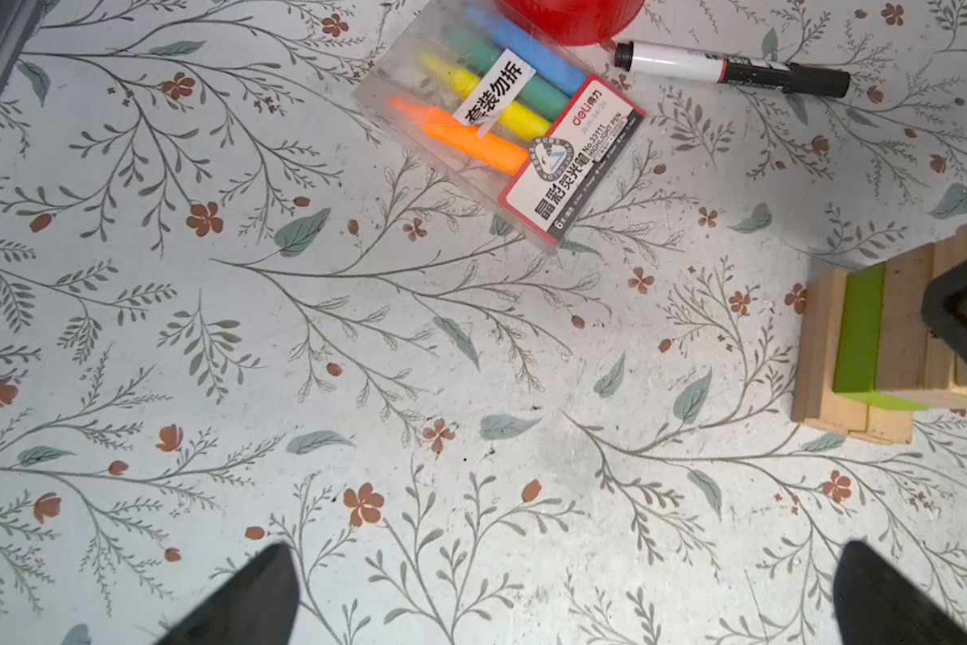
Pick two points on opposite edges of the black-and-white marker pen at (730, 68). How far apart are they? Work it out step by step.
Physical size ≈ 14.7 cm
Opposite edges: (613, 53), (850, 85)
Apparent size = sqrt((850 - 613)^2 + (85 - 53)^2) = 239 px
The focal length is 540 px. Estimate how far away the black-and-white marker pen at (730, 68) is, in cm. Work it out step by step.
Depth = focal length * physical size / apparent size = 540 * 14.7 / 239 = 33.2 cm
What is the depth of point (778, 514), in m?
0.29
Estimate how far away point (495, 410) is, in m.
0.28
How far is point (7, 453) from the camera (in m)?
0.26
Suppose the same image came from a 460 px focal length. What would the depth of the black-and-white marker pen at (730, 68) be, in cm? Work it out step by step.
Depth = focal length * physical size / apparent size = 460 * 14.7 / 239 = 28.3 cm
